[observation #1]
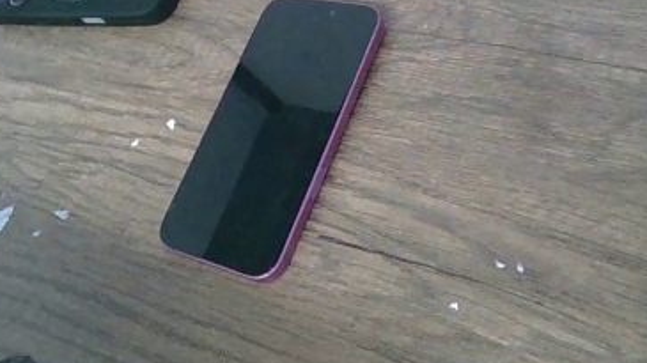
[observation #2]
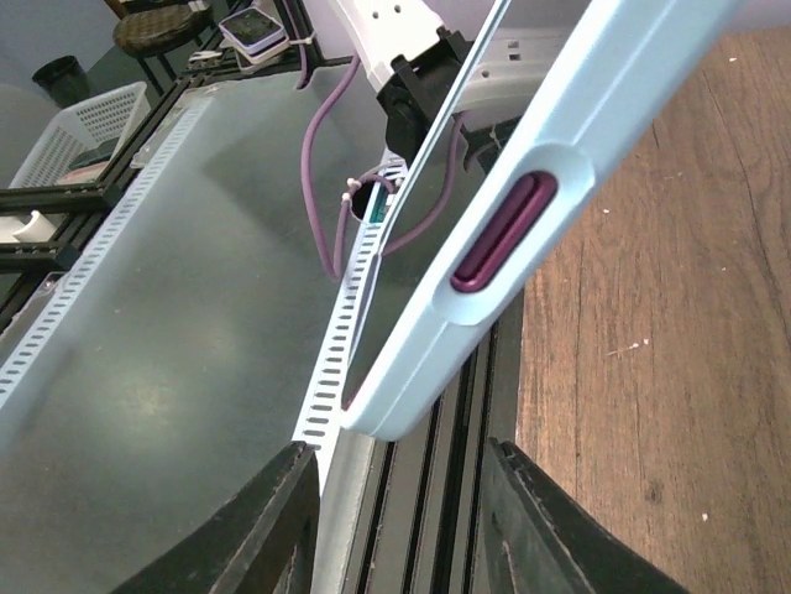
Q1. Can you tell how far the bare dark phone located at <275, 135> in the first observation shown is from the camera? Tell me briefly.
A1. Roughly 34 cm.

